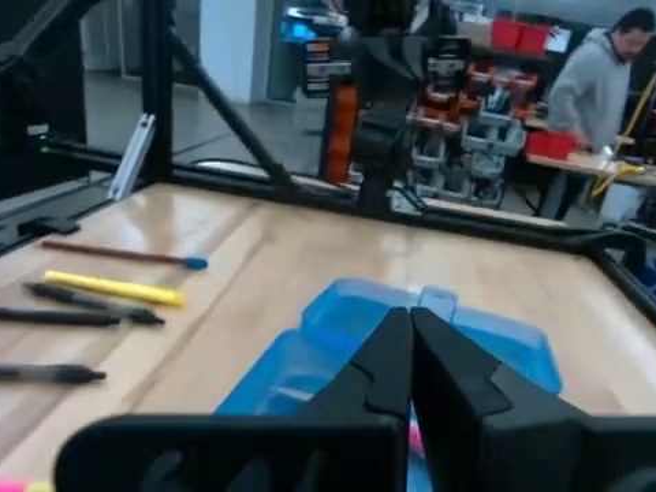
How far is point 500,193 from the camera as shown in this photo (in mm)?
2304

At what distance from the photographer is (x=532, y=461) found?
4.1 cm

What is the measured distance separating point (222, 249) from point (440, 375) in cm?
50.9

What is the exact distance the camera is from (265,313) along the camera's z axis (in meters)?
0.439

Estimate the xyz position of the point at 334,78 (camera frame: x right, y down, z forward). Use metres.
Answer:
(0.007, -0.172, 0.457)

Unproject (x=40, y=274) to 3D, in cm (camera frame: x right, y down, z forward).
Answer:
(-28.1, 2.8, 45.5)

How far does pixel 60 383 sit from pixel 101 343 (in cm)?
4.9

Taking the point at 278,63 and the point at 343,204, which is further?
the point at 278,63

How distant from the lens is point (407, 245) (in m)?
0.653

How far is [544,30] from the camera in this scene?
6.853ft

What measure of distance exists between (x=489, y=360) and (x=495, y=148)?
232.9 cm

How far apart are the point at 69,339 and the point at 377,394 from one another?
378 mm

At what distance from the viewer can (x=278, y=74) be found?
4.791 m

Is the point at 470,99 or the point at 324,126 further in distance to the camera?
the point at 324,126

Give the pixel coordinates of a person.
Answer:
(603, 82)

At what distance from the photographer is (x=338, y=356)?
347 millimetres

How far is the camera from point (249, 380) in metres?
0.302

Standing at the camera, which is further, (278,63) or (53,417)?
(278,63)

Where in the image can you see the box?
(376, 321)
